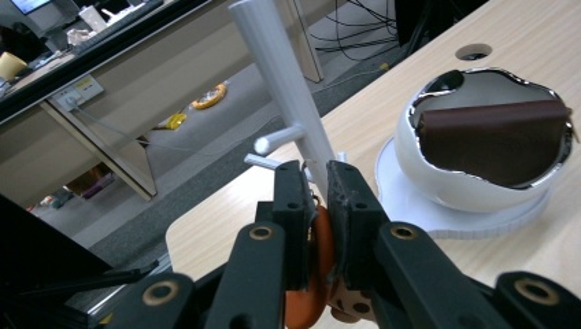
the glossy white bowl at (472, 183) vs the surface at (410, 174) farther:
The surface at (410, 174)
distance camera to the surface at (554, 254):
0.247 m
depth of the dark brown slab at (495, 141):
0.237 m
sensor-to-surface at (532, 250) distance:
0.255 m
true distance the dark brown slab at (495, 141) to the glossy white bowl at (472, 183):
0.042 m
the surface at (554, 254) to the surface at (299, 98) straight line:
0.259 m
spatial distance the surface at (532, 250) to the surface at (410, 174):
0.121 m
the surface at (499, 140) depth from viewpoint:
0.235 m
